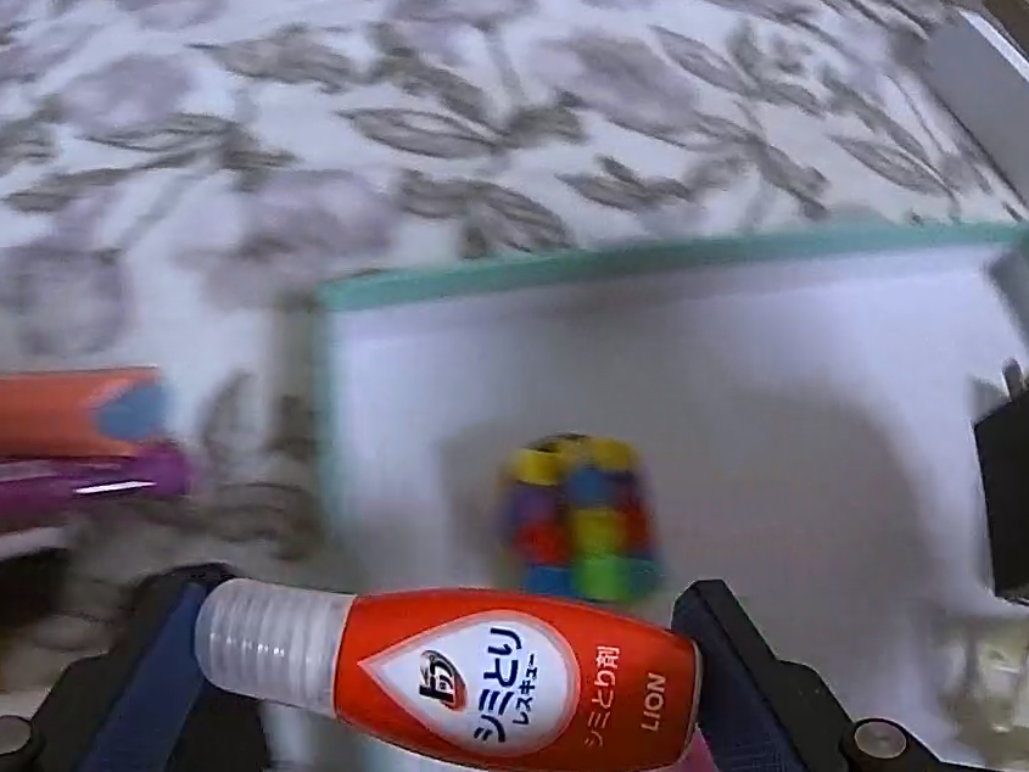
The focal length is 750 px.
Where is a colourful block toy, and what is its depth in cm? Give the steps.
Position in the image: (572, 494)
Edges: (503, 539), (647, 507)
Size in the image = √((647 − 503)² + (539 − 507)²) = 148 px
True size ≈ 3.5 cm
Distance = focal length × true size ÷ size in the image = 750 × 3.5 ÷ 148 = 17.7 cm
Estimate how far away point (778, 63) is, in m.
0.31
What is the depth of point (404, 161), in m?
0.27
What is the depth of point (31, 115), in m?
0.27
